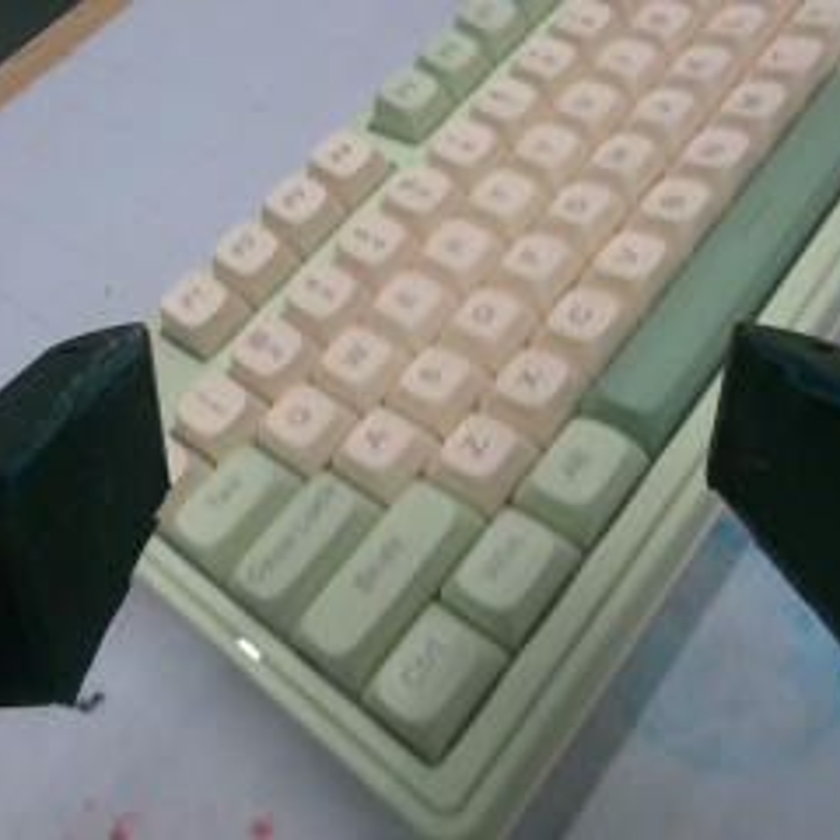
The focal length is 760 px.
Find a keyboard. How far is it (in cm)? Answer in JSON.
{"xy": [631, 173], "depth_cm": 18.1}
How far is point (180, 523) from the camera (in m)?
0.158
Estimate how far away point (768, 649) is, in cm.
14.3
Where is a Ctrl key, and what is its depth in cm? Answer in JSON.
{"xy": [439, 673], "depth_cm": 12.9}
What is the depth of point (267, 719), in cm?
16.3
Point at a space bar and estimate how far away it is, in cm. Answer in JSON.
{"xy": [663, 365], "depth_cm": 15.1}
